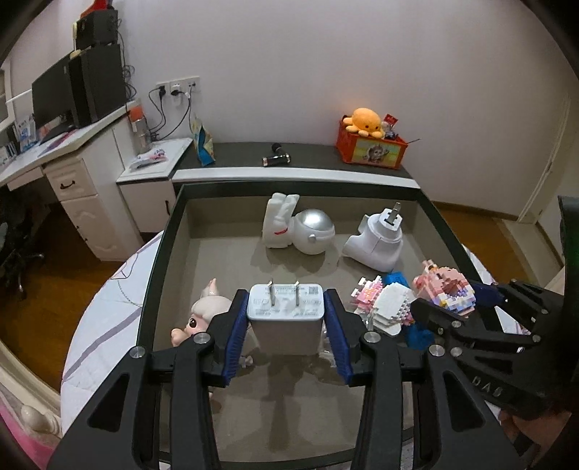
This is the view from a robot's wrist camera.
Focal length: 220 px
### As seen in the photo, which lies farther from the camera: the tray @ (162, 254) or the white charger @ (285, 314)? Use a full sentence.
Of the tray @ (162, 254) and the white charger @ (285, 314), the camera is farther from the tray.

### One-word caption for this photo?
Grasping

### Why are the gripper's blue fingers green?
The gripper's fingers are blue, not green.

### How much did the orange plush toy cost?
Can't tell from the photo.

